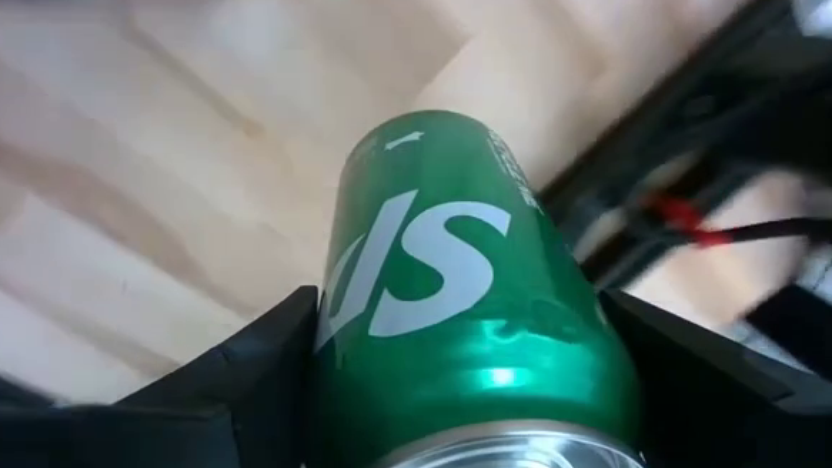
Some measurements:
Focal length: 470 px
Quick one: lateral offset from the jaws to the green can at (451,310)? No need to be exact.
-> 8 millimetres to the left
